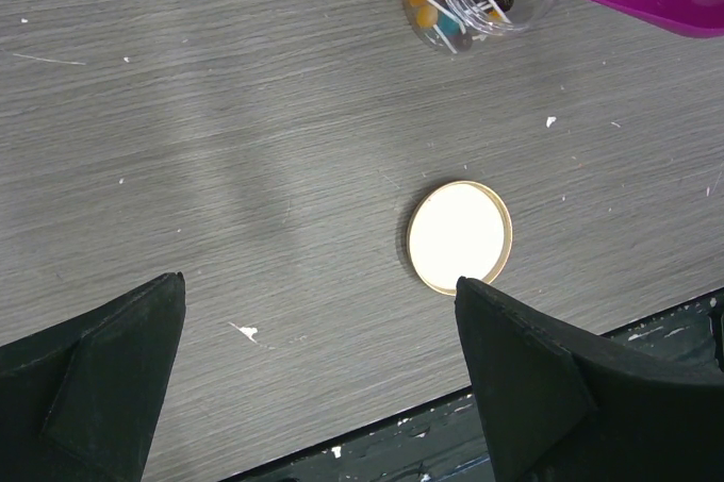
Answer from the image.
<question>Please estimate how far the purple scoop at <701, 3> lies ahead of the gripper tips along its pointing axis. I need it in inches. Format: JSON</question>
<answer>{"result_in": 6.3}</answer>
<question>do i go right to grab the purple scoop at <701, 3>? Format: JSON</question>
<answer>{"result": true}</answer>
